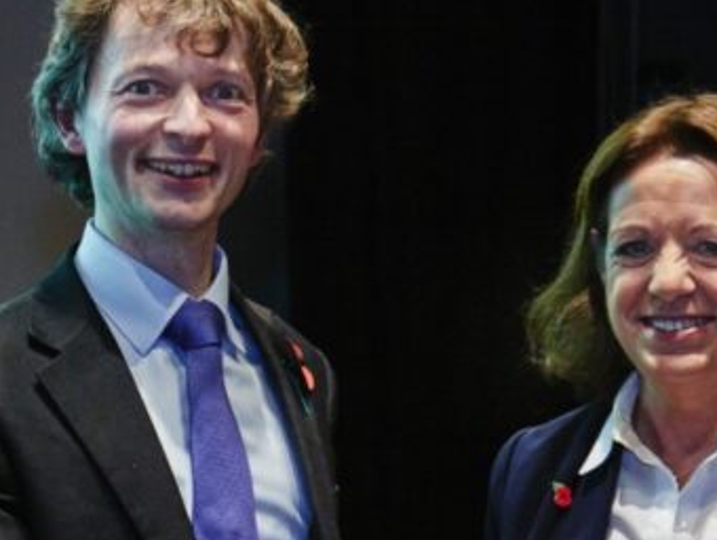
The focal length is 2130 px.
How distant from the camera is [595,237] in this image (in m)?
2.77

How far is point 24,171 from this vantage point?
4258 millimetres

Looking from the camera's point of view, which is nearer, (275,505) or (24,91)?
(275,505)

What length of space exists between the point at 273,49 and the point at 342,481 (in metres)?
1.89

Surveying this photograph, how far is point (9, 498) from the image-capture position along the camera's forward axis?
2.26 m

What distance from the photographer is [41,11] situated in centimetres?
429

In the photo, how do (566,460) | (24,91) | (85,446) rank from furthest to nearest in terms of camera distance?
(24,91) > (566,460) > (85,446)

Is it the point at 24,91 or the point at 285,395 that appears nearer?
the point at 285,395

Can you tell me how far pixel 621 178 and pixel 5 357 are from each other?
836 mm

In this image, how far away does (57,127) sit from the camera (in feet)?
8.50

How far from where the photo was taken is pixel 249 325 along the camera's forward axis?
2.61 meters

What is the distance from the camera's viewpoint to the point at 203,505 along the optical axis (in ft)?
7.70

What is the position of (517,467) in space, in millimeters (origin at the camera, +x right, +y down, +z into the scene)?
(211, 261, 2807)

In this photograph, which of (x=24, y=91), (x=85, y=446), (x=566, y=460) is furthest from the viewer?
(x=24, y=91)

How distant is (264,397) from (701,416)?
547 mm

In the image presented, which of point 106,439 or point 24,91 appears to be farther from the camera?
point 24,91

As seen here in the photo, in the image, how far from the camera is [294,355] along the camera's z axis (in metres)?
2.65

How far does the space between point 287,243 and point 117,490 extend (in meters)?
2.08

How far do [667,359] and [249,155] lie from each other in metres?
0.56

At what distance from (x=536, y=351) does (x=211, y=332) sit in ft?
2.10

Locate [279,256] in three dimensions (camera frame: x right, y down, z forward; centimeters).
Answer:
(-17, -3, 446)

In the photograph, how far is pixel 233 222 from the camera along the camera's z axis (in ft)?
14.6

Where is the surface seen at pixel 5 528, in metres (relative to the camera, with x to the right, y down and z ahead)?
(-0.37, 0.27, 2.24)
